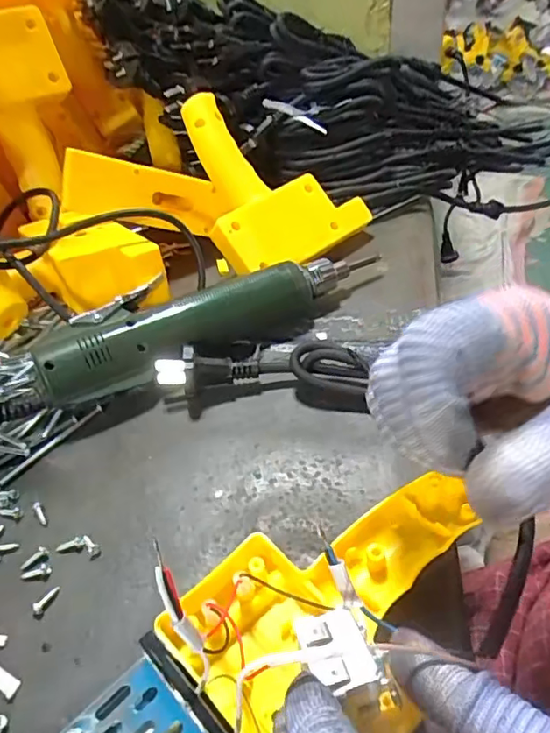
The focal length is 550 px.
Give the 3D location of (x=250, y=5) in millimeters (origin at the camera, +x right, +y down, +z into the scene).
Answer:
(-23, -333, 525)

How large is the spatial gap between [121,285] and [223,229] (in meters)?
0.086

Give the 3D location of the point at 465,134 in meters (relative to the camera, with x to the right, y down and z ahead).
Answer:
(0.186, -0.226, 0.541)

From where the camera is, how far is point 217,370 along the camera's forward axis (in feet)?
1.113

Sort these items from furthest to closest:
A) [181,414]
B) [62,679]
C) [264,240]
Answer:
[264,240] → [181,414] → [62,679]

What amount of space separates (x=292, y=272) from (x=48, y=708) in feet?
0.930

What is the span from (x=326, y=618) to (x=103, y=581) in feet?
0.427

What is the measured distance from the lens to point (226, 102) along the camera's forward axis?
489 mm

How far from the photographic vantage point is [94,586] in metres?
0.269

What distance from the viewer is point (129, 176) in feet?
1.365

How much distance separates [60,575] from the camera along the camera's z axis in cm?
27.4

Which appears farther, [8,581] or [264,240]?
[264,240]

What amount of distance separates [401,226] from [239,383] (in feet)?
0.751

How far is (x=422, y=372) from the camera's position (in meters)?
0.170

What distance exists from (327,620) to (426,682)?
0.128ft

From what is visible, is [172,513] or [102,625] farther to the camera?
[172,513]

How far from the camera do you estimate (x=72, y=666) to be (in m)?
0.242

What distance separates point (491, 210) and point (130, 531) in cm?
45.4

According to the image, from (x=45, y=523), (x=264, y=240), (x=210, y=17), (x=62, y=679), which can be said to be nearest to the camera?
(x=62, y=679)

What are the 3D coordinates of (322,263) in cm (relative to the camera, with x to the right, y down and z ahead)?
(3.5, -7.5, 40.1)

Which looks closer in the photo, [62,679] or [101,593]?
[62,679]

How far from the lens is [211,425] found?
0.334m

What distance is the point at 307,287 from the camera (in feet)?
1.281
